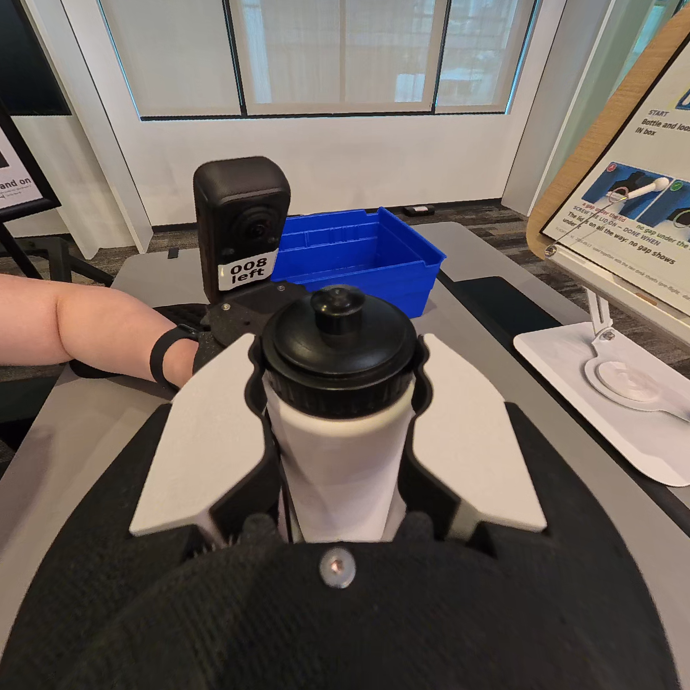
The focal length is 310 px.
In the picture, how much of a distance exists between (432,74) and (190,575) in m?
3.37

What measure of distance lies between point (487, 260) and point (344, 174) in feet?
8.13

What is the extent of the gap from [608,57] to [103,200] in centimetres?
393.9

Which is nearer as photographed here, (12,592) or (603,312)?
(12,592)

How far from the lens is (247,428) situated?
8.1cm

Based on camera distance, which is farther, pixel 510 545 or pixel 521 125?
pixel 521 125

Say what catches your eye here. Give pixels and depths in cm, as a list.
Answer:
- white stand (626, 399): 35.1 cm
- instruction board (626, 153): 30.1 cm
- blue bin (357, 260): 58.8 cm

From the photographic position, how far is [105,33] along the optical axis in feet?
6.21

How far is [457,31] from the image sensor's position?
2390 mm

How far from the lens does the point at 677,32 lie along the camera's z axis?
27.9cm

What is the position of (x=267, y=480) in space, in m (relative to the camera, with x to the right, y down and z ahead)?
(-0.018, 0.032, 0.071)

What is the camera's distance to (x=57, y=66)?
166.4 centimetres

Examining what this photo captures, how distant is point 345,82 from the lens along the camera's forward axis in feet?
7.87

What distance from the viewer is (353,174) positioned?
273.9 centimetres

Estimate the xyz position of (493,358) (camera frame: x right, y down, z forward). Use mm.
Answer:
(201, 19, 415)

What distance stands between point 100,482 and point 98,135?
9.146 feet

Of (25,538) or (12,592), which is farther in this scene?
(25,538)

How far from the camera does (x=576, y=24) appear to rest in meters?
2.35
